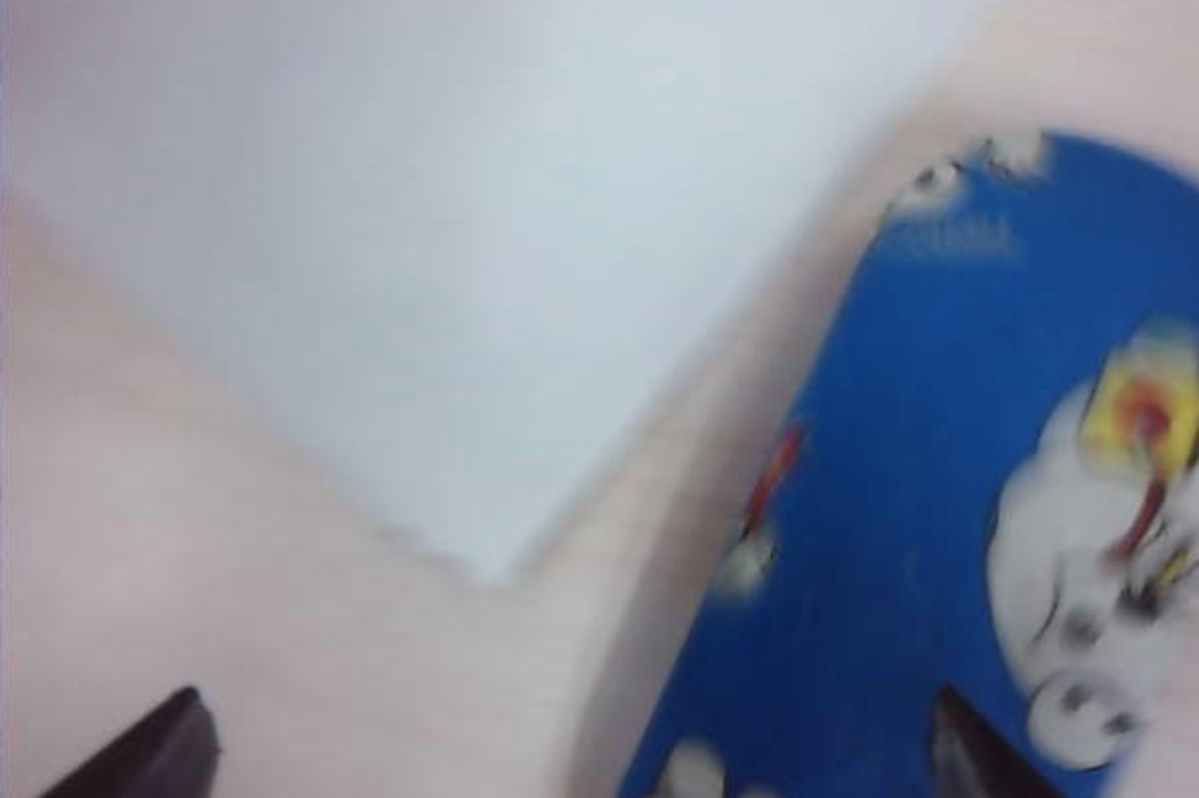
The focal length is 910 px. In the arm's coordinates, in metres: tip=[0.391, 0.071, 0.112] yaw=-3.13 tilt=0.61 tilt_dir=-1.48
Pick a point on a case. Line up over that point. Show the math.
Case: pixel (962, 523)
Going straight down, the gripper lands at: (633, 558)
Error right in the image ≈ 0.051 m
Error up in the image ≈ 0.013 m
Image right, in the arm's axes = (cos(yaw), sin(yaw)) = (cos(-3.13), sin(-3.13)) = (-1.000, -0.012)
Image up, in the arm's axes = (-sin(yaw), cos(yaw)) = (0.012, -1.000)
Move = error right × image right + error up × image up = 0.051 × (-1.000, -0.012) + 0.013 × (0.012, -1.000) = (-0.051, -0.014) m
Goal = tip + move = (0.391, 0.071) + (-0.051, -0.014) = (0.340, 0.057) m
Length of the move = √((-0.051)² + (-0.014)²) = 0.053 m
Already lined up (within 0.02 m)? 0.053 ≥ 0.02, so no
